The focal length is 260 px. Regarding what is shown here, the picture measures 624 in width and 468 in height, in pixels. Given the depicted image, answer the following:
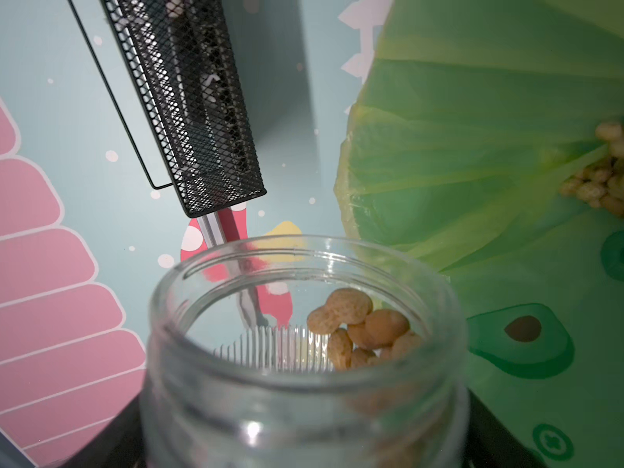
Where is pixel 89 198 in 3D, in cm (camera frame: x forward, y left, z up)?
(38.5, 34.4, 5.1)

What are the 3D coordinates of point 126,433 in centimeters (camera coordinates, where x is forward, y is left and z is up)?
(6.2, 4.5, -4.5)

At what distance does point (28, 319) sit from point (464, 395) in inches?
25.50

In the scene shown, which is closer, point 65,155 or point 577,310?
point 577,310

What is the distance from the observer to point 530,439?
13.8 cm

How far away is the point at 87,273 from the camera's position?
1.411 ft

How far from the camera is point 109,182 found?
383mm

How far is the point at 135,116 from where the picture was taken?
1.145 ft

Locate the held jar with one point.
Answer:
[286, 405]

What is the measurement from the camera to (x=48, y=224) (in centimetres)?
38.3

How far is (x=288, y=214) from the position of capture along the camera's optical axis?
484 mm

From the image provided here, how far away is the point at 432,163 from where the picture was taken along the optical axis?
0.597 ft

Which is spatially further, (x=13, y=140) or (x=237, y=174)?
(x=13, y=140)

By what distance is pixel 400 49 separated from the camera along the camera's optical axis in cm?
12.4

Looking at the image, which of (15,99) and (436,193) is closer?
(436,193)

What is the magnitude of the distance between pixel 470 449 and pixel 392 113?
14.6cm

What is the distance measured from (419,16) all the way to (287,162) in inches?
13.56

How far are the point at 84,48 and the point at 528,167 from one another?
19.23 inches
